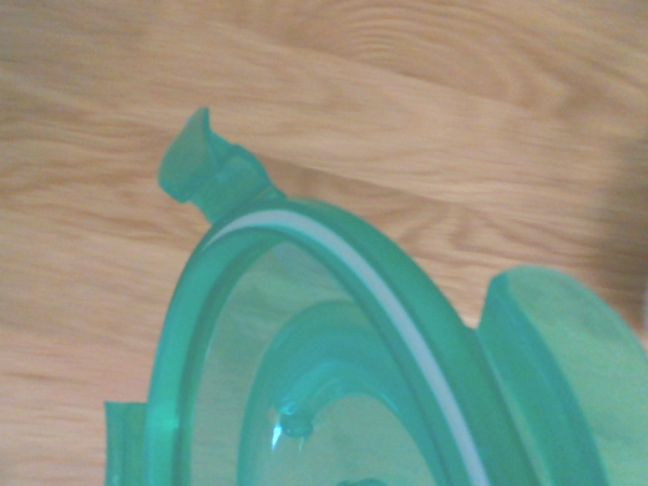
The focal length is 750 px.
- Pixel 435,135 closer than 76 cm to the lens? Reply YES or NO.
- YES
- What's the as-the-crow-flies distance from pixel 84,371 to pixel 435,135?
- 20.1 cm or so.
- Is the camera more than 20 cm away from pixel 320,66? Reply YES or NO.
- YES
